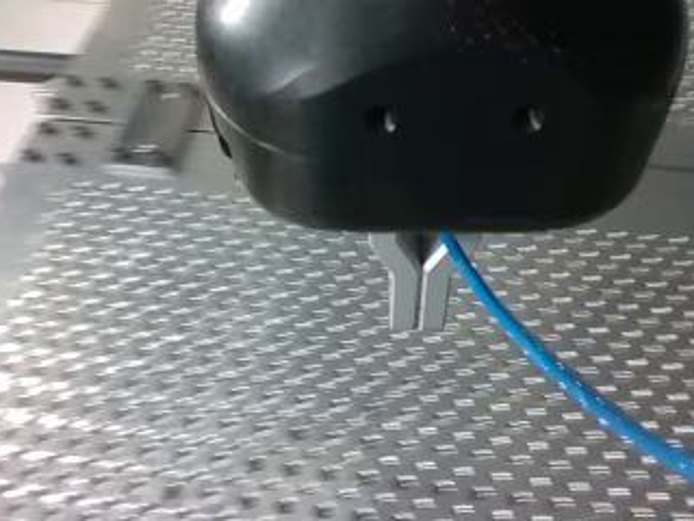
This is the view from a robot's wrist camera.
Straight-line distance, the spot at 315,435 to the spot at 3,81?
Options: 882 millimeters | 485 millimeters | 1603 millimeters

485 millimeters

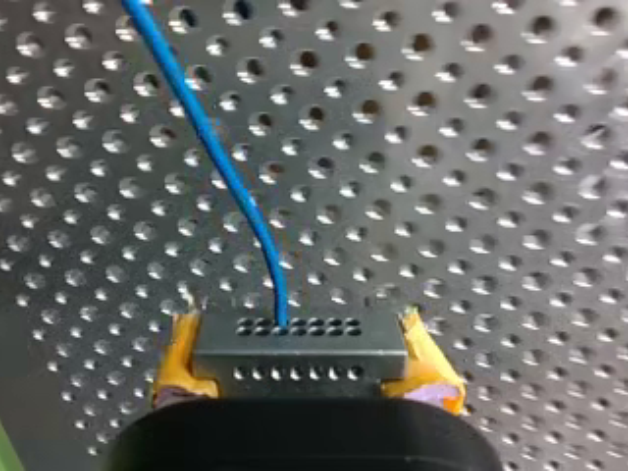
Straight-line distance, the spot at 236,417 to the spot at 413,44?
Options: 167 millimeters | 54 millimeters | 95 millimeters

167 millimeters

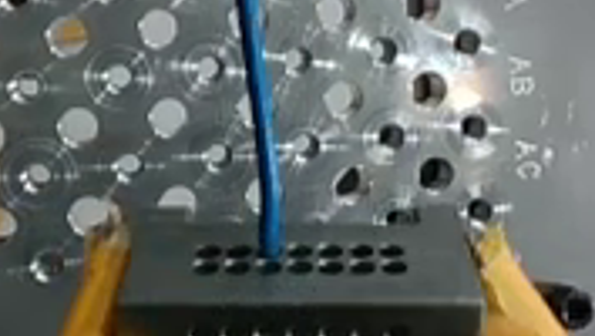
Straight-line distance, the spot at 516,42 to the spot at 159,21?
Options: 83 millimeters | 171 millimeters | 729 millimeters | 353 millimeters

83 millimeters

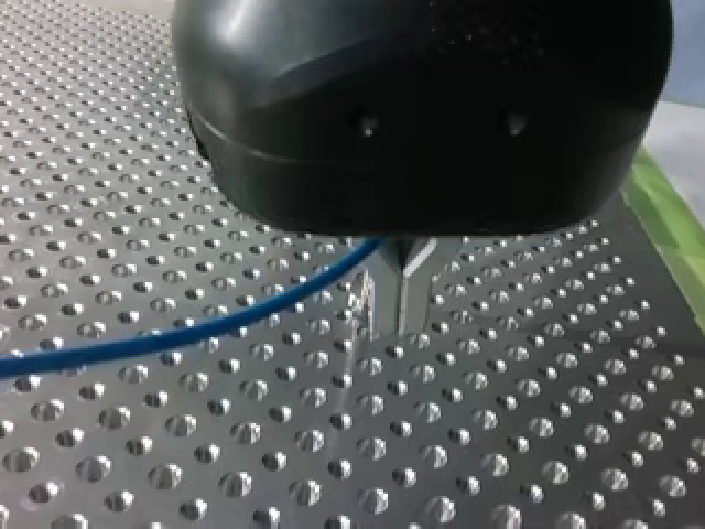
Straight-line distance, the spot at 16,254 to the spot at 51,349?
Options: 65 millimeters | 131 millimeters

65 millimeters

